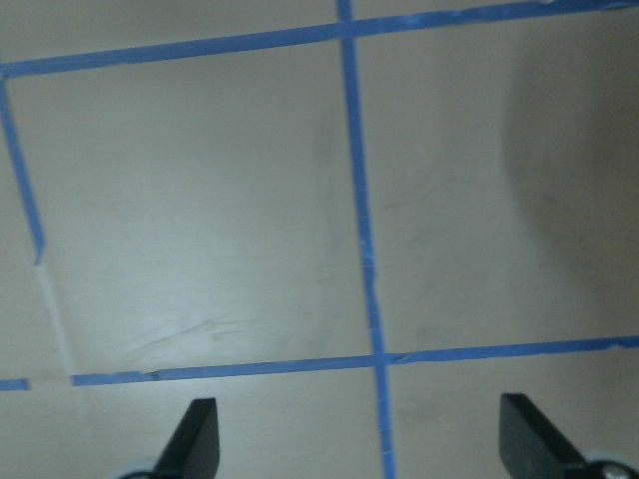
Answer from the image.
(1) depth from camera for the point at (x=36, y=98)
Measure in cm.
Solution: about 32.0 cm
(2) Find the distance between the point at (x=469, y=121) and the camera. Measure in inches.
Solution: about 12.2 in
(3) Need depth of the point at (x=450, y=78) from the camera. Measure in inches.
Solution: about 12.0 in
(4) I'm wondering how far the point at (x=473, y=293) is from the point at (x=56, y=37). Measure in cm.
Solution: about 34.0 cm
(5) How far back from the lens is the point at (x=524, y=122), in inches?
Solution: about 12.2 in
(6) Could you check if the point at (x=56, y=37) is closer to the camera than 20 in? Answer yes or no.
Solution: yes
